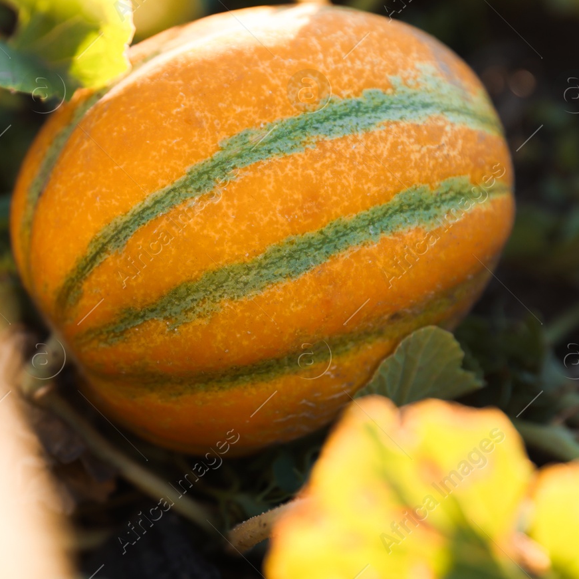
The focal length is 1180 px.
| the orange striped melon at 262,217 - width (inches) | 6.3 |
